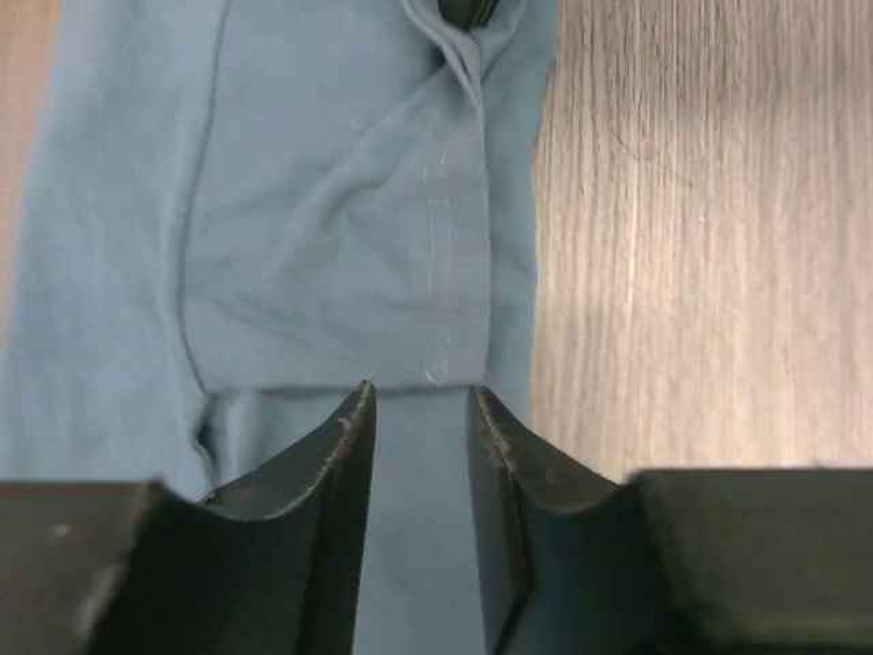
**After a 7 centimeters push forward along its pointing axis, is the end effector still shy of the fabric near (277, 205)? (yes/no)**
Yes.

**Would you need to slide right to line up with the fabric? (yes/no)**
No.

